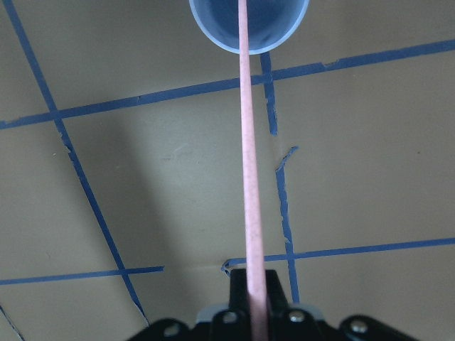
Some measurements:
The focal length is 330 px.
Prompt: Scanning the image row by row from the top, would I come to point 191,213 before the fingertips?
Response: yes

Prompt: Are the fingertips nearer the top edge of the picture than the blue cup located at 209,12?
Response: no

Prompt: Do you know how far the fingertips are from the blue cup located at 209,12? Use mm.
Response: 205

